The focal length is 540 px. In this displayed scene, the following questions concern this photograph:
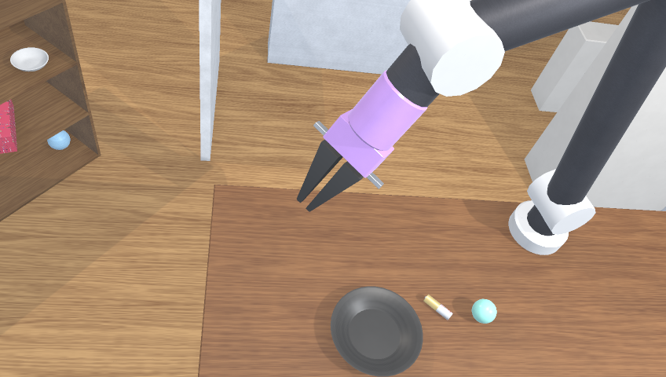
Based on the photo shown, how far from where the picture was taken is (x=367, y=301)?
0.89 metres

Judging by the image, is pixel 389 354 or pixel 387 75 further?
pixel 389 354

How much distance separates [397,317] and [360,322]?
2.43 inches

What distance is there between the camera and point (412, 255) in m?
0.97

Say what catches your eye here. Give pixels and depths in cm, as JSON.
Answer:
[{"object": "battery", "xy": [437, 307], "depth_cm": 89.9}, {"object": "plate", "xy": [376, 331], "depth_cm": 86.2}, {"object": "ball", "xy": [484, 311], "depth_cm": 88.3}]

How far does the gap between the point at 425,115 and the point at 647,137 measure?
83.7 cm

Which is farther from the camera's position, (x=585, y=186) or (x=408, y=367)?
(x=585, y=186)

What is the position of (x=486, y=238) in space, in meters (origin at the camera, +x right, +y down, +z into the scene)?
(0.288, 0.094, 1.022)

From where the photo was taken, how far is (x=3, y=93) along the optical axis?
142.9 centimetres

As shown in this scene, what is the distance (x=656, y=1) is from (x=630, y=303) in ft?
1.97

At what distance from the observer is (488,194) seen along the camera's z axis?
6.865ft

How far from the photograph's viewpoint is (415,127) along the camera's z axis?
2245mm

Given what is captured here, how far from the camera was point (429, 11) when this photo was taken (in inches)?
22.04

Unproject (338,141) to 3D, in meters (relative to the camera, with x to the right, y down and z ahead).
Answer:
(0.007, -0.056, 0.650)

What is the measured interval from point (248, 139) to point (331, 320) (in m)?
1.30

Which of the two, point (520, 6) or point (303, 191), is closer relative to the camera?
point (520, 6)

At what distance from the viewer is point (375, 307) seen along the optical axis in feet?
2.91

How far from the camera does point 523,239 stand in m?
1.01
